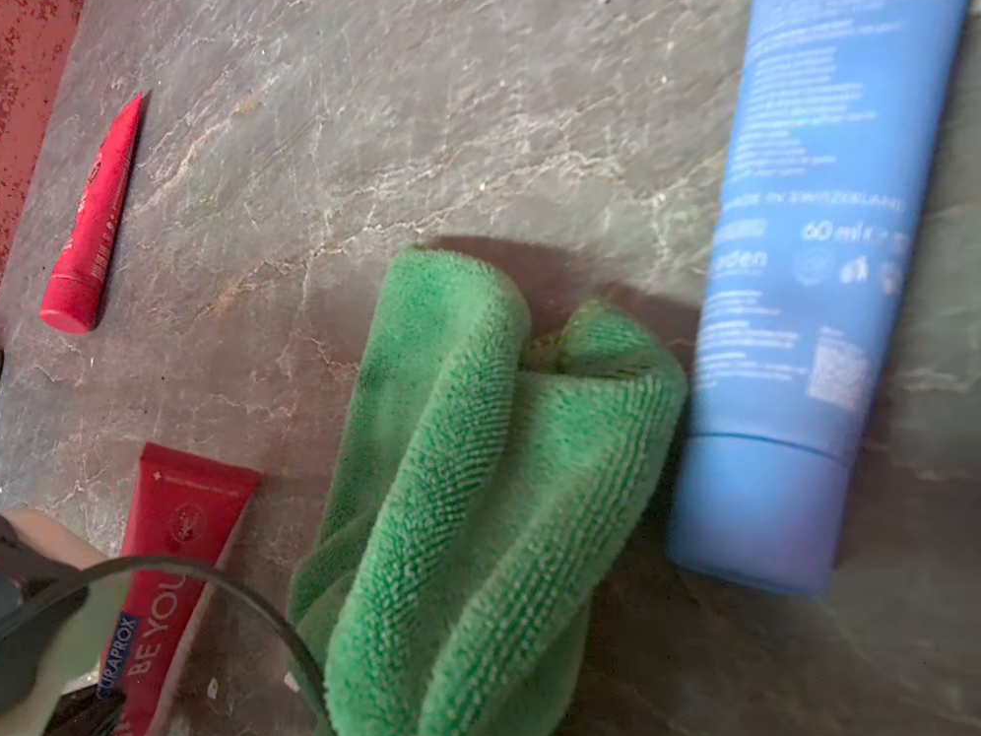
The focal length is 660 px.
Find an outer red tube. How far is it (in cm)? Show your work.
Position in the image: (71, 300)
Edges: (64, 331), (133, 100)
Apparent span = √((133 − 64)² + (331 − 100)²) = 241 px
Physical span ≈ 15.1 cm
Distance = focal length × physical span ÷ apparent span = 660 × 15.1 ÷ 241 = 41.4 cm
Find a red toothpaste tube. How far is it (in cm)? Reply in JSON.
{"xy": [189, 493], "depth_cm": 24.1}
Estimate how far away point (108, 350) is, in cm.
39.2
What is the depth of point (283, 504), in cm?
25.0
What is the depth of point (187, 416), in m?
0.31
